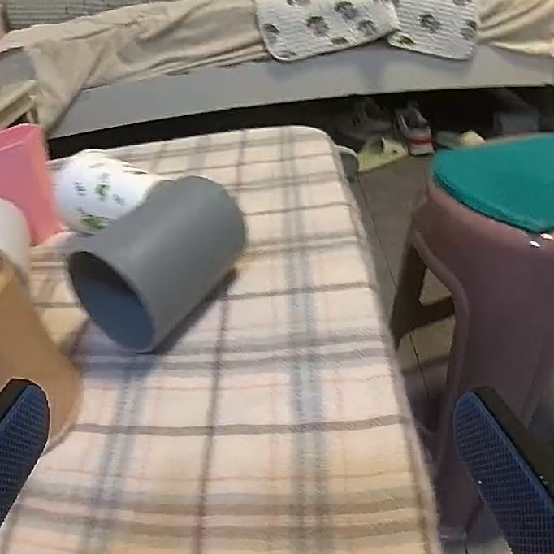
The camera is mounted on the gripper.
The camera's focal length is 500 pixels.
Would a ruler show the grey cup located at (142, 274) as wider than 4in? Format: JSON
=> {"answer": false}
What's the camera depth reading for the pink cup located at (11, 164)? I need it in inches. Format: JSON
=> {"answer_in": 14.8}
I need the length of the grey cup located at (142, 274). I need it in inches. Format: JSON
=> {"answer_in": 4.6}
